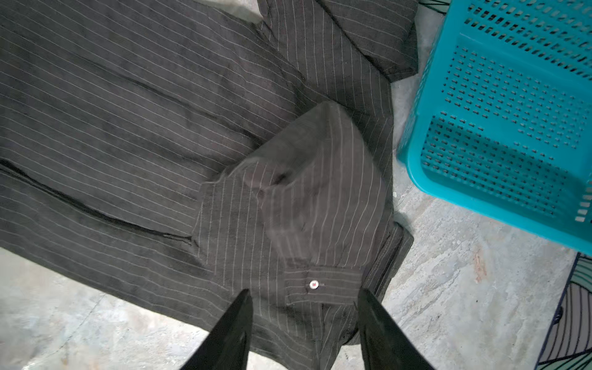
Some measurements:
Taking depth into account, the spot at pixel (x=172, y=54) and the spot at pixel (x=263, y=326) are 37.0 centimetres apart.
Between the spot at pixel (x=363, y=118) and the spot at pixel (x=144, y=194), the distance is 31.3 centimetres.
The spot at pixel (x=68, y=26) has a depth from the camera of 26.0 centimetres.
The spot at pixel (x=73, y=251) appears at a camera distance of 27.4 centimetres.
